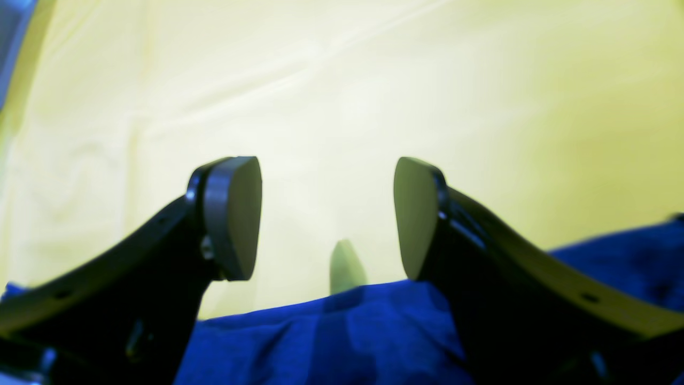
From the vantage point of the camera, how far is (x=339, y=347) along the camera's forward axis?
6.70 inches

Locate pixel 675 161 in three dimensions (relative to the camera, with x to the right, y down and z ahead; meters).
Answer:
(0.163, -0.015, 0.140)

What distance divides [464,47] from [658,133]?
0.112 metres

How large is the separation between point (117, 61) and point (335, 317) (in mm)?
354

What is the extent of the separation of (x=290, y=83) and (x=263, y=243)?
0.124m

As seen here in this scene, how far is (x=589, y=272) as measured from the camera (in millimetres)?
140

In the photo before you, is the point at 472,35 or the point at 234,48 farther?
the point at 234,48

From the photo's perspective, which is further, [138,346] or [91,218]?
[91,218]

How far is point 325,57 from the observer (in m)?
0.223

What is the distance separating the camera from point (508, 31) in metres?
0.181

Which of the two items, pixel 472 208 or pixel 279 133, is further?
pixel 279 133

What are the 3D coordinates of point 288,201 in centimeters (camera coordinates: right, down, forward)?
(-3.7, 0.6, 20.6)

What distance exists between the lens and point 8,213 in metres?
0.332

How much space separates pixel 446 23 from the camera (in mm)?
196

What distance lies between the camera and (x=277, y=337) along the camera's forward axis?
18.3 cm

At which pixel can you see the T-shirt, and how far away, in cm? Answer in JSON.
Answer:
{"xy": [331, 337], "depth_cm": 17.3}

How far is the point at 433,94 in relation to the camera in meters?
0.189

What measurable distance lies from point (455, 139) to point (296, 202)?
11.1 cm
